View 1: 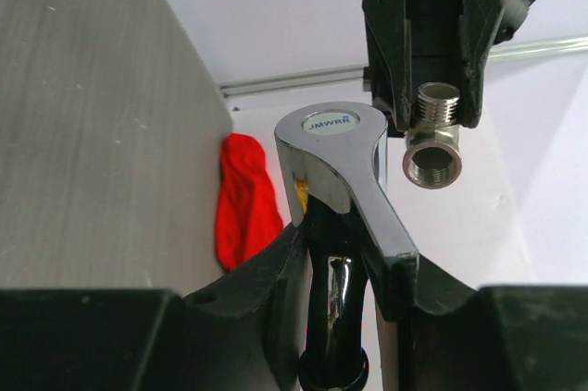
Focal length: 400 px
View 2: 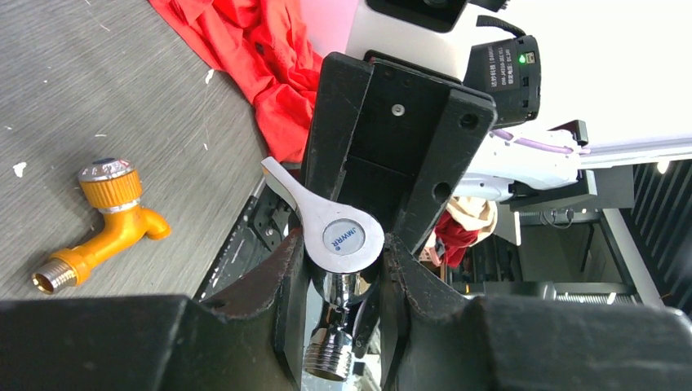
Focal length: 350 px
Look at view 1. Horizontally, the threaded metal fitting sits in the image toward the right.
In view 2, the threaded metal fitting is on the left.
